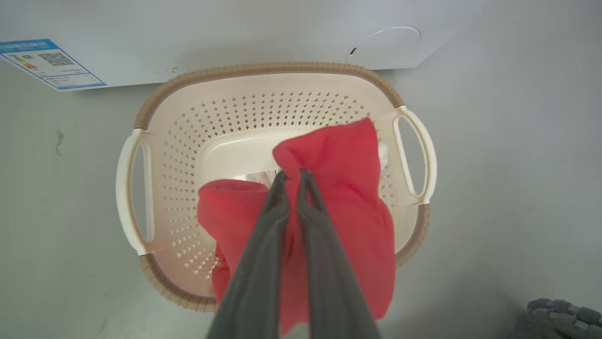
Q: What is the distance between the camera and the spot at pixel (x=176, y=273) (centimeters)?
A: 21.8 centimeters from the camera.
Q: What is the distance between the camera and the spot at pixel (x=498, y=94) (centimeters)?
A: 50.4 centimeters from the camera.
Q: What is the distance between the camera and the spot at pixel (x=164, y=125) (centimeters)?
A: 25.6 centimeters from the camera.
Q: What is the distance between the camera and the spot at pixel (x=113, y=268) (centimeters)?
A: 34.4 centimeters from the camera.
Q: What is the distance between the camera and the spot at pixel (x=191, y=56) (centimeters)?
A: 33.0 centimeters from the camera.
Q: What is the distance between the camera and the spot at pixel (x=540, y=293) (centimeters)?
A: 44.4 centimeters from the camera.
